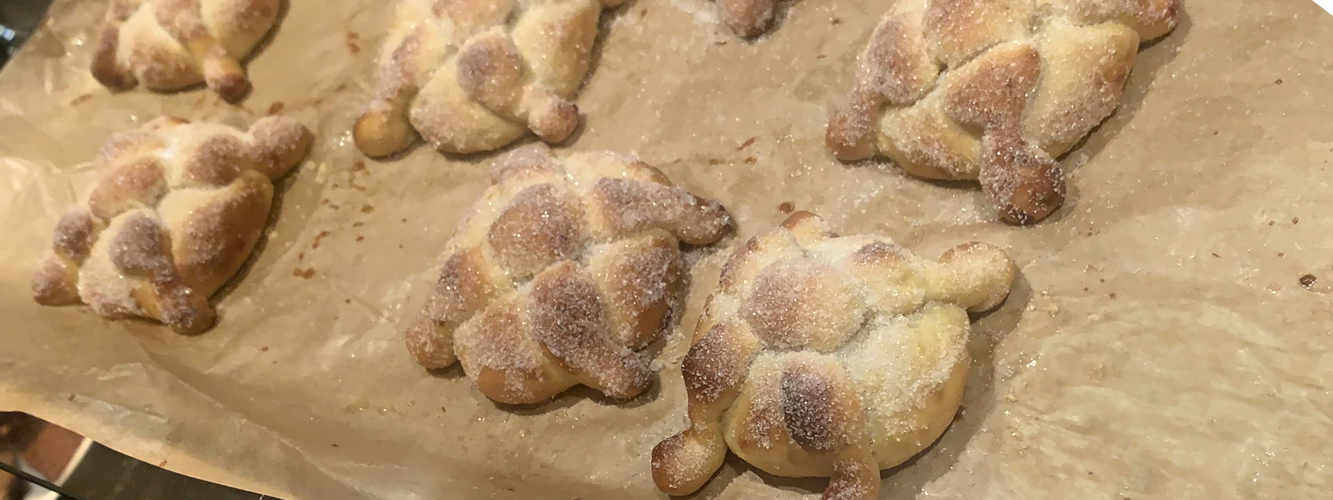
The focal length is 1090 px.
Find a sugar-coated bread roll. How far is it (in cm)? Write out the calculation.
Pixel: (168, 217)
Edges: (40, 303), (296, 121)
Size in the image = sqrt((296 - 40)**2 + (303 - 121)**2) = 314 px
Actual size ~ 10.5 cm
Depth = focal length * actual size / size in the image = 1090 * 10.5 / 314 = 36.4 cm
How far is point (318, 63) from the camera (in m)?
0.40
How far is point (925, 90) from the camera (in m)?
0.32
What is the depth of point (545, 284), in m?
0.32
